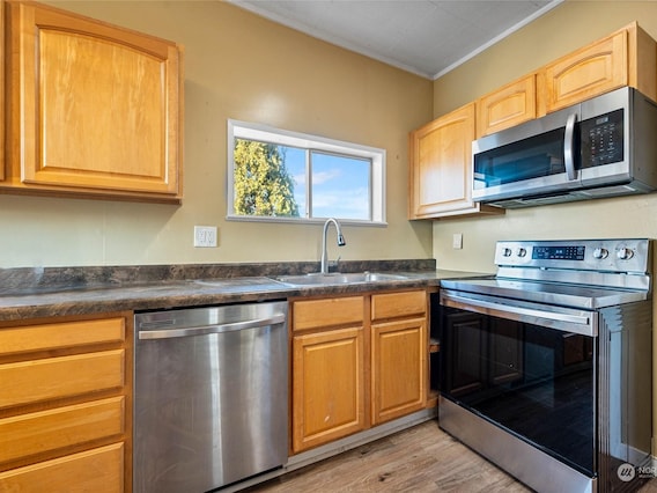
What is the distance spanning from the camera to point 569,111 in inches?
65.2

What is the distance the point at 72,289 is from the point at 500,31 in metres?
3.09

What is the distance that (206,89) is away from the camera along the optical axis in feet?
6.70

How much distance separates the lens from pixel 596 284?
67.8 inches

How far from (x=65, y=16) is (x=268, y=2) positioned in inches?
46.6

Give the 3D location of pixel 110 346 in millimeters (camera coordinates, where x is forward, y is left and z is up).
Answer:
(1263, 822, -378)

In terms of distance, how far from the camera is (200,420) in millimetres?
1392

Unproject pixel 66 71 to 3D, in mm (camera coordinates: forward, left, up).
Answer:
(1444, 1127, 755)

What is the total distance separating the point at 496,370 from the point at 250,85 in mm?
2258

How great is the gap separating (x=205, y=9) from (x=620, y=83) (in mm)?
2271

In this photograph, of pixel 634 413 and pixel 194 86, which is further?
pixel 194 86

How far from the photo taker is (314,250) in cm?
242

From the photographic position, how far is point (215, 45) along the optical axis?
81.5 inches

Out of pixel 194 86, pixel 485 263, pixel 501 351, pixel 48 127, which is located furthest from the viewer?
pixel 485 263

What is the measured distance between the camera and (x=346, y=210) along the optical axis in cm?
266

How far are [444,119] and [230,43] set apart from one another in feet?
5.17

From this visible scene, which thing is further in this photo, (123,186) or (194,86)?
(194,86)

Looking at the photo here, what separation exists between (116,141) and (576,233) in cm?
248

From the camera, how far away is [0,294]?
55.8 inches

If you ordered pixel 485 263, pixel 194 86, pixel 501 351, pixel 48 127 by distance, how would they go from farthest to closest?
pixel 485 263
pixel 194 86
pixel 501 351
pixel 48 127

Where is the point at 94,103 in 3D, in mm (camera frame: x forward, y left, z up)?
(1499, 1048, 640)

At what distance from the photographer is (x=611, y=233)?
5.73 ft

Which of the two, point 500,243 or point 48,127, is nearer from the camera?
point 48,127
